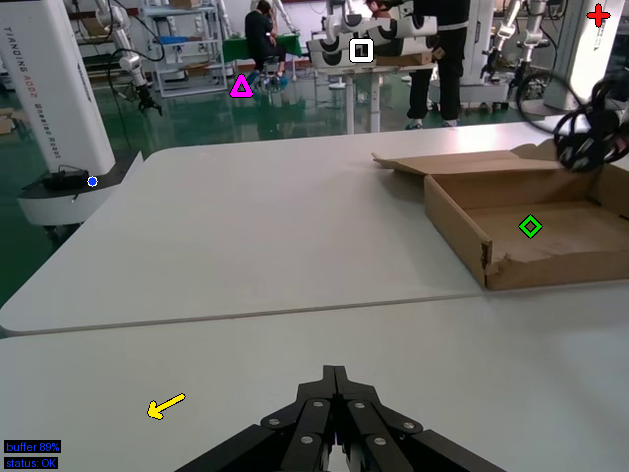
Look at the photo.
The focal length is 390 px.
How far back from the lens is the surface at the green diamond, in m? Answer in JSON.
{"estimate_m": 0.48}
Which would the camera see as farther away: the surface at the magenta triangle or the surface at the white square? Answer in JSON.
{"estimate": "surface at the magenta triangle"}
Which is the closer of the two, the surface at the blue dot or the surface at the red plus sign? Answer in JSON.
{"estimate": "surface at the blue dot"}
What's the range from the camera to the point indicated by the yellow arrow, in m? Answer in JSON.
{"estimate_m": 0.28}
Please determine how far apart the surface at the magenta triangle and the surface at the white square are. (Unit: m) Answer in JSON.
{"estimate_m": 3.57}
